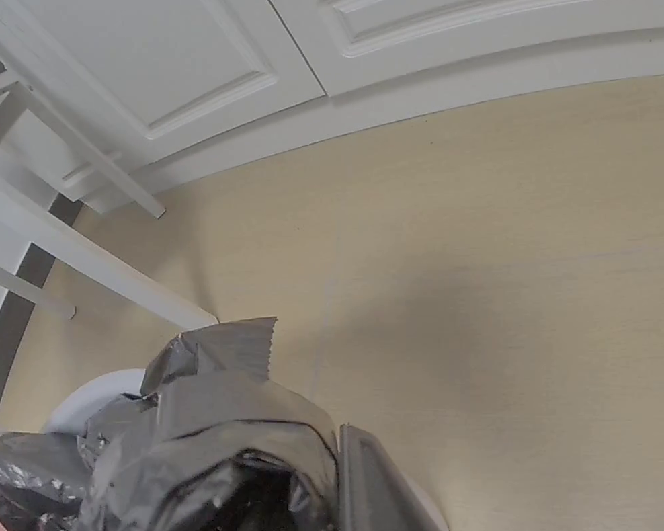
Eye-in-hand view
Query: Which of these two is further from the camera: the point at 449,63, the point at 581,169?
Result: the point at 449,63
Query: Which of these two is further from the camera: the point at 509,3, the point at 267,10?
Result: the point at 267,10
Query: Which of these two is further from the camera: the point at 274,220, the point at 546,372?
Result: the point at 274,220
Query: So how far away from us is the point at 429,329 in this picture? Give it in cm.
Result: 33.2 cm
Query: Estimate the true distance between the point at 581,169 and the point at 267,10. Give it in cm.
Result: 40.8 cm
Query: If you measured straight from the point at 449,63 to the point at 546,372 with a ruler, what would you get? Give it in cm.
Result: 37.2 cm
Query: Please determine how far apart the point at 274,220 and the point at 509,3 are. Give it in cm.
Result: 41.9 cm
